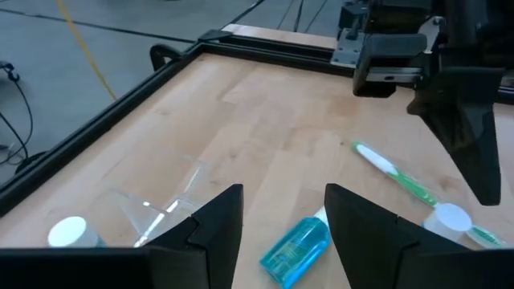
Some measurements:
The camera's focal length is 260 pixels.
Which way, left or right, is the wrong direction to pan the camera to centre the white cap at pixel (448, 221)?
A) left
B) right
A
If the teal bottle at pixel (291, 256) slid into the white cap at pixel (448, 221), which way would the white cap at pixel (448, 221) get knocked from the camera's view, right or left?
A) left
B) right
B
